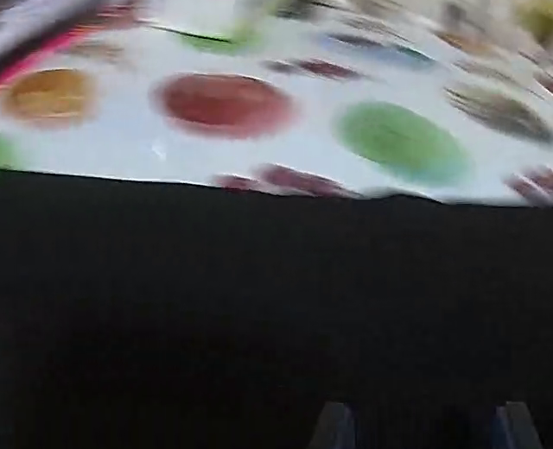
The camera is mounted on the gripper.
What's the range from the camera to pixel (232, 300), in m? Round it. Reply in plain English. From the viewpoint of this photo, pixel (232, 300) is 0.19 m away.
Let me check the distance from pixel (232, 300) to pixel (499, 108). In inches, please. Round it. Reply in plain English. The direct distance between pixel (232, 300) and pixel (499, 108) works out to 12 in.
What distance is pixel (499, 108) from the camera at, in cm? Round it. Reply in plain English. In this image, the depth of pixel (499, 108) is roughly 41 cm.
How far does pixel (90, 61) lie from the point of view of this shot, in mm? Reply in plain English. Looking through the camera, pixel (90, 61) is about 377 mm away.
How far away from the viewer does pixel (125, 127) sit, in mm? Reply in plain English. Relative to the camera, pixel (125, 127) sits at a depth of 301 mm.
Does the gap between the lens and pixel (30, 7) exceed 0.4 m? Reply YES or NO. YES
